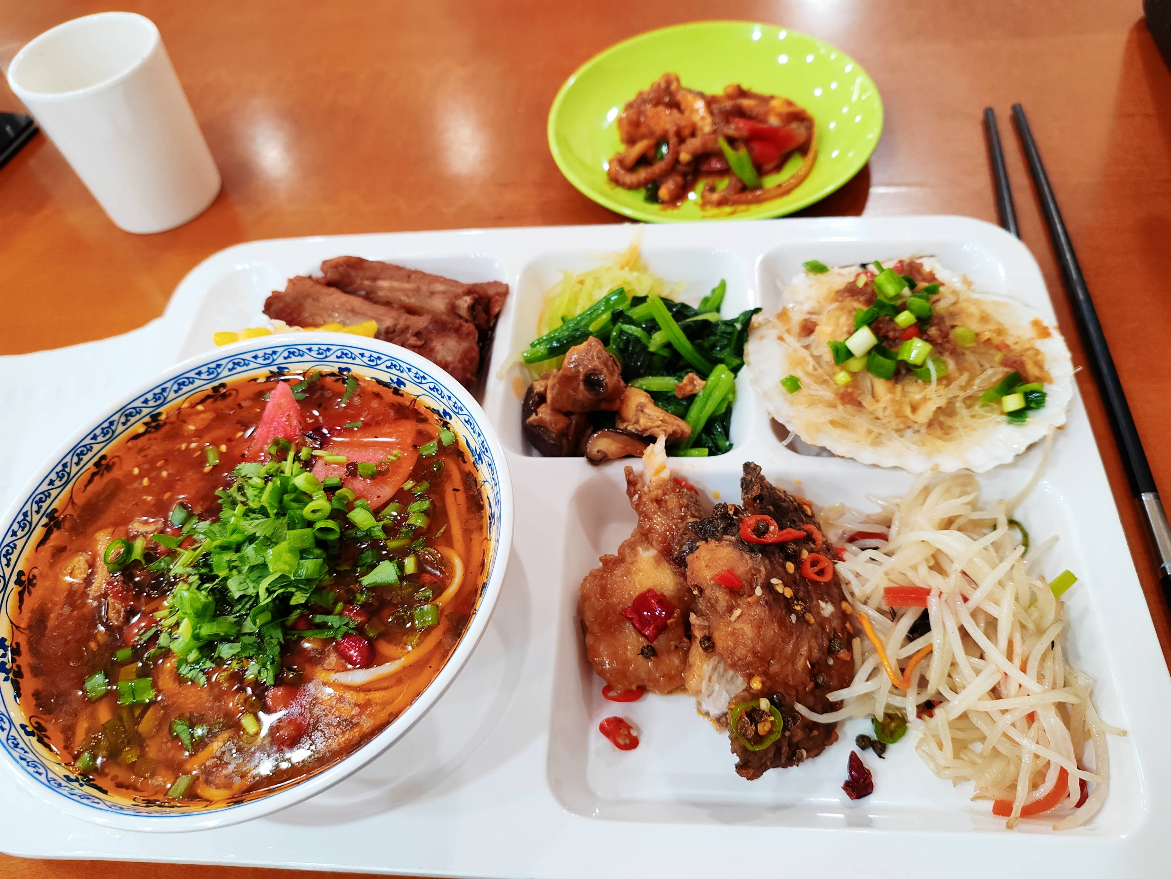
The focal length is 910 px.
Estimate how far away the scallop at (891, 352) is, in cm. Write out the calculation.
Endpoints: (748, 364), (1071, 364)
True size: about 11.6 cm
Size in pixels = 1071 - 748 = 323 px
Distance from the camera = focal length * true size / size in pixels = 910 * 11.6 / 323 = 32.7 cm
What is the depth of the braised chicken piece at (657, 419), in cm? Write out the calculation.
Endpoints: (619, 406), (690, 428)
True size: about 2.7 cm
Size in pixels = sqrt((690 - 619)^2 + (428 - 406)^2) = 74 px
Distance from the camera = focal length * true size / size in pixels = 910 * 2.7 / 74 = 33.2 cm
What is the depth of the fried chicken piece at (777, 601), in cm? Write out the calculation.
Endpoints: (751, 462), (775, 767)
True size: about 9.4 cm
Size in pixels = sqrt((775 - 751)^2 + (767 - 462)^2) = 306 px
Distance from the camera = focal length * true size / size in pixels = 910 * 9.4 / 306 = 28.0 cm
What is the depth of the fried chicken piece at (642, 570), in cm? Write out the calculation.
Endpoints: (656, 440), (627, 691)
True size: about 8.1 cm
Size in pixels = sqrt((656 - 627)^2 + (691 - 440)^2) = 253 px
Distance from the camera = focal length * true size / size in pixels = 910 * 8.1 / 253 = 29.1 cm
